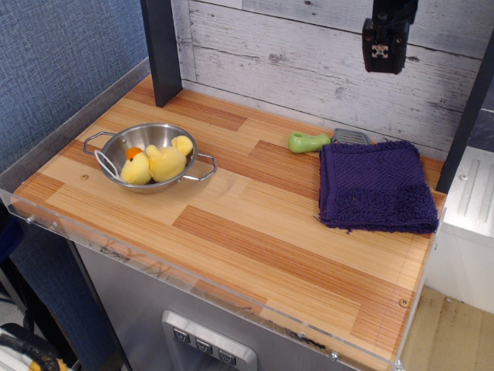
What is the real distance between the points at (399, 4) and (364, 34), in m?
0.029
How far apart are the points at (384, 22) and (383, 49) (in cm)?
2.0
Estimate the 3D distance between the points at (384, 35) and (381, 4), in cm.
2.1
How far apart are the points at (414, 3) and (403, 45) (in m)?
0.067
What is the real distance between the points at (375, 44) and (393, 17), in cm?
2.2
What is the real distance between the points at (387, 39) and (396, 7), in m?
0.021
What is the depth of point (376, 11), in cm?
30.9
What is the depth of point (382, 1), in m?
0.312
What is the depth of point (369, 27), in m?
0.323
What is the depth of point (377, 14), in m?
0.307
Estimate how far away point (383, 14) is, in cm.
30.6
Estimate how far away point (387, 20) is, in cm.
30.3
